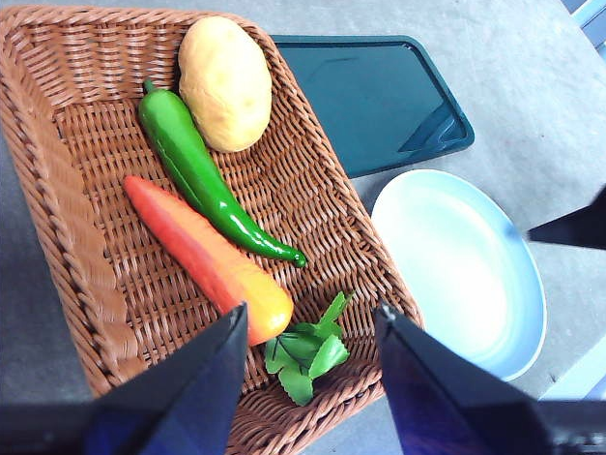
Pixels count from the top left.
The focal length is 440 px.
Question: The spot at column 452, row 187 closer than 71 centimeters to the lens?
Answer: yes

Question: How far away from the viewer does the wicker basket located at column 65, row 190 sit? [centimeters] Reply in plain English.
Answer: It's 24.8 centimeters away.

Question: Let me know the depth of the spot at column 88, row 395. [centimeters] Reply in plain English.
Answer: It's roughly 24.9 centimeters from the lens.

